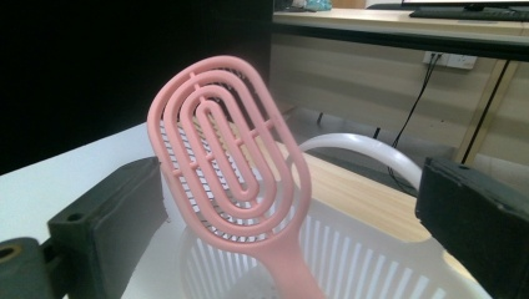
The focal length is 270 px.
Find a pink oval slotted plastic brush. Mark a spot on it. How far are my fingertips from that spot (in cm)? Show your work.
Where the fingertips would meet: at (285, 165), depth ≈ 11.2 cm
Pink oval slotted plastic brush: at (232, 178), depth ≈ 14.9 cm
Forward = object depth - fingertip depth = 14.9 - 11.2 = 3.7 cm
Right of the fingertips ≈ -2.6 cm
Down from the fingertips ≈ 1.0 cm
Straight-line distance = √(forward² + right² + down²) = √(3.7² + (-2.6)² + 1.0²) = 4.6 cm
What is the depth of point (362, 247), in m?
0.150
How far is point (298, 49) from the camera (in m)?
1.461
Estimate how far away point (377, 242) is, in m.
0.144
